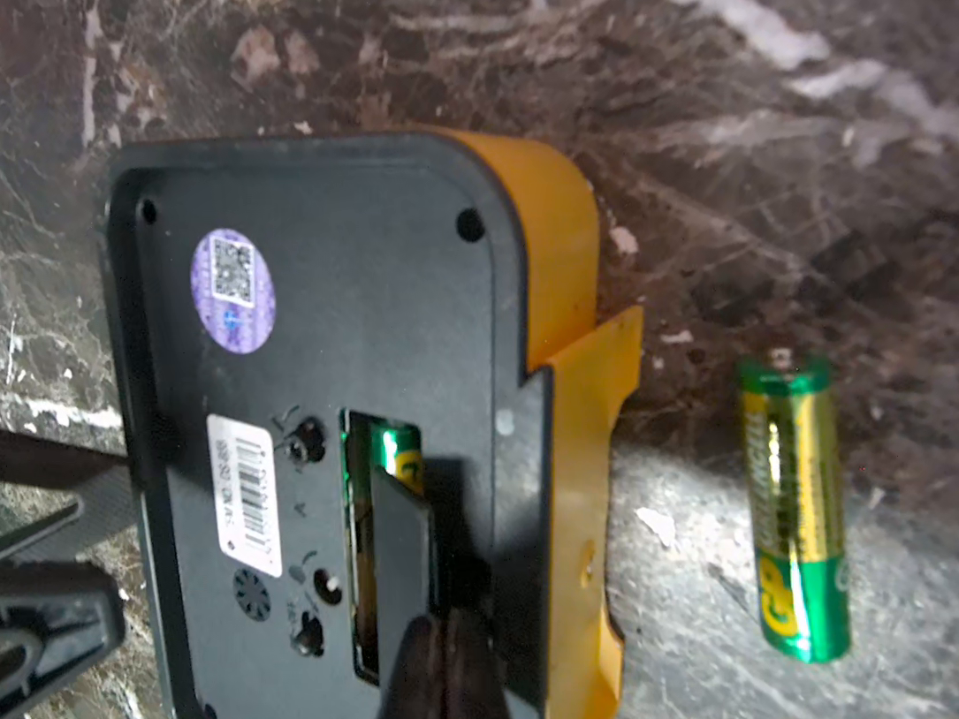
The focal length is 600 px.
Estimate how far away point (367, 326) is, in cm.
10.1
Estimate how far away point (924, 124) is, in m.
0.089
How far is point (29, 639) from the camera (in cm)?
10.5
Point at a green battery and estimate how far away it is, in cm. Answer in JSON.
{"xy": [782, 383], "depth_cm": 9.4}
